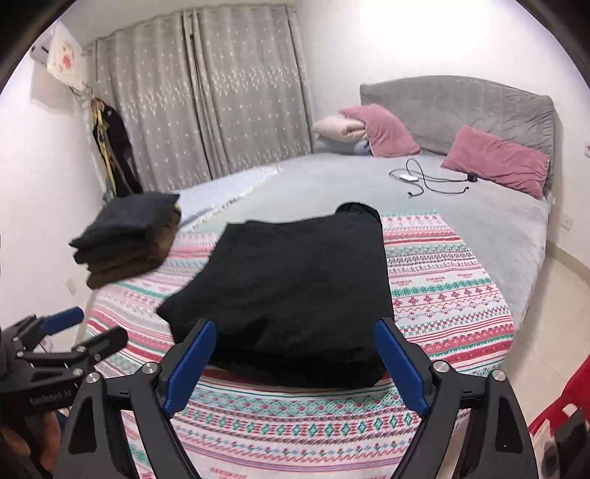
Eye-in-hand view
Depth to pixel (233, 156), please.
I'd estimate 226.9 cm.
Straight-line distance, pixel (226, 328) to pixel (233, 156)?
~244.0 cm
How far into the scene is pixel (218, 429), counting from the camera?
Somewhere near 20.6 cm.
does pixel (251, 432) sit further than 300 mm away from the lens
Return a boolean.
false
